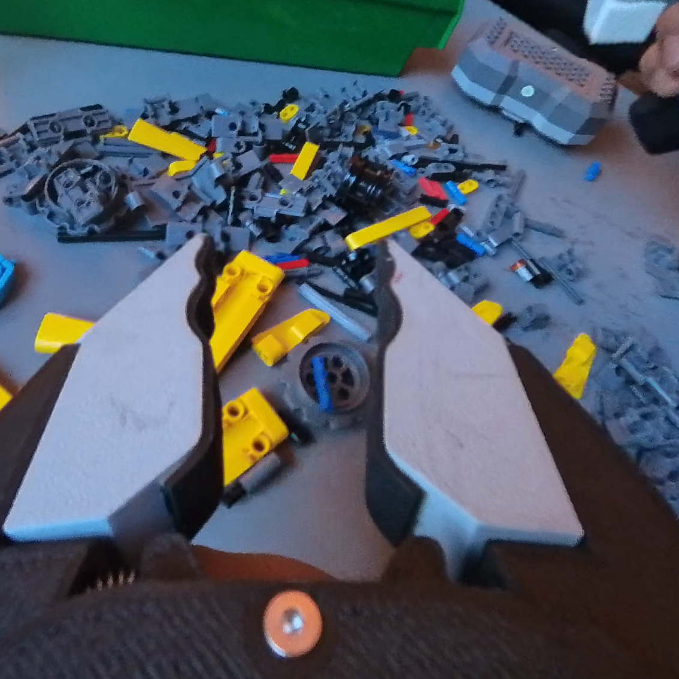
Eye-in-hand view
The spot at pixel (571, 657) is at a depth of 5.4 cm.
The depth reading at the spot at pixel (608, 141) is 35.9 cm.
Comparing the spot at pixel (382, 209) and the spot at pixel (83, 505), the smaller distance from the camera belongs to the spot at pixel (83, 505).
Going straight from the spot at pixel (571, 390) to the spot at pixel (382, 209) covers 12.6 cm.
